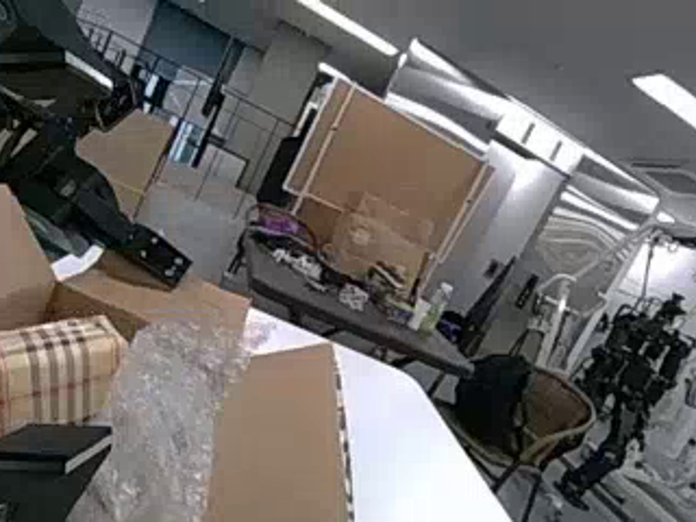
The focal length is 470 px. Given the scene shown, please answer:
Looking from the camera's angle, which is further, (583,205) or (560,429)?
(583,205)

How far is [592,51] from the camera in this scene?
336.1 centimetres

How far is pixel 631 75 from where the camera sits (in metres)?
3.447

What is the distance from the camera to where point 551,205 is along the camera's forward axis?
14.992 feet

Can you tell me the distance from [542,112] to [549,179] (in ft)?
2.775

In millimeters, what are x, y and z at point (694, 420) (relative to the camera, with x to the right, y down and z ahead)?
(3003, 1387, 4142)

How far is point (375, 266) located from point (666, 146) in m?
3.916

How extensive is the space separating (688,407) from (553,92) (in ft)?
10.009

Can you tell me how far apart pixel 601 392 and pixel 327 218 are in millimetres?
2106

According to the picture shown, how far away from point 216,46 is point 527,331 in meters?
6.203

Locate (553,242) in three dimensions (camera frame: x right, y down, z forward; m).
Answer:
(1.994, -0.180, 4.631)

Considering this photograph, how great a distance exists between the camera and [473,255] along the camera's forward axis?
183.50 inches

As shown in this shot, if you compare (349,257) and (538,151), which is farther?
(538,151)

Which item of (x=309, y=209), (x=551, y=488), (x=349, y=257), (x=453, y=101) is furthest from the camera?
(x=453, y=101)

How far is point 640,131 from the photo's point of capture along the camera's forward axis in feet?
14.078

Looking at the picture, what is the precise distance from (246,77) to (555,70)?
5085mm

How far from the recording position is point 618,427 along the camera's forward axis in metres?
2.820

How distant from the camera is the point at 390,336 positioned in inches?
56.61

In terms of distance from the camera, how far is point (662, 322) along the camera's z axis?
106.39 inches

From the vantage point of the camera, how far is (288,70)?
6.456 meters

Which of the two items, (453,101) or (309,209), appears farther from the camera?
(453,101)

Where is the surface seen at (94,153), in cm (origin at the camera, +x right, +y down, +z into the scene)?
(-169.7, -72.2, 309.8)

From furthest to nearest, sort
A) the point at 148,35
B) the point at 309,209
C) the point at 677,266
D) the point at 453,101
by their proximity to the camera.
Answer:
the point at 148,35, the point at 677,266, the point at 453,101, the point at 309,209
